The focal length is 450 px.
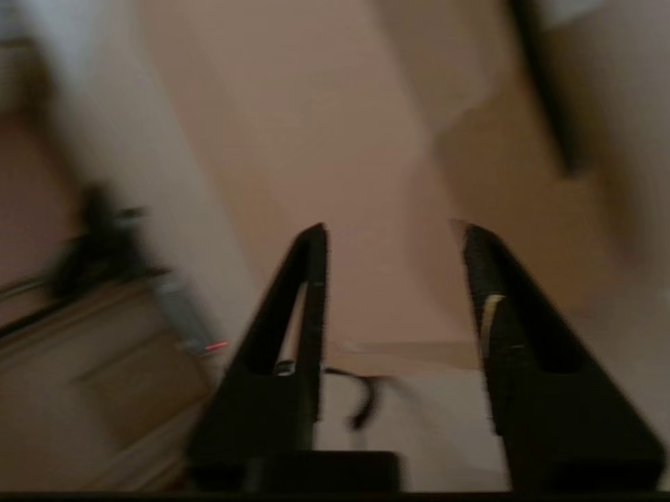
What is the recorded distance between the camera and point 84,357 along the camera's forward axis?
1259 millimetres

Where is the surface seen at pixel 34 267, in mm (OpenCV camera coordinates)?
(-835, 46, 1285)

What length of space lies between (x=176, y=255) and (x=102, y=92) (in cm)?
34.1

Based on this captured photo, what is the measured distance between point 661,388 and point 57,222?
1.45 metres

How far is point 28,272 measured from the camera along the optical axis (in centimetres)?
127.8

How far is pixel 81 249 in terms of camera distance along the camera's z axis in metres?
1.21

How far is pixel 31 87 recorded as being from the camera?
1153mm

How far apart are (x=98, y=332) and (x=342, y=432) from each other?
2.726 ft

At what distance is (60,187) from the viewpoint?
1329 mm

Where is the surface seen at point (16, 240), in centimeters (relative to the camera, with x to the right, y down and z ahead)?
(-87.4, -2.8, 127.1)

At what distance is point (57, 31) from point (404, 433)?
974 mm

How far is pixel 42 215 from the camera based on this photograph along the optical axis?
1303 mm

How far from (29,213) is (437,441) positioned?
4.124 ft

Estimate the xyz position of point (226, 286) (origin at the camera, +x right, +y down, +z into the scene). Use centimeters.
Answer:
(-20.4, 6.7, 86.0)

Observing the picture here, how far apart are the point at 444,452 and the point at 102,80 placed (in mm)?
857

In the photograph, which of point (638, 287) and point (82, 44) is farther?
point (82, 44)

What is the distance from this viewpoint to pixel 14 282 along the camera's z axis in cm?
125.9

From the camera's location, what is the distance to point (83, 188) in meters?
1.24

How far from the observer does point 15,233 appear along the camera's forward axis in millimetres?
1270
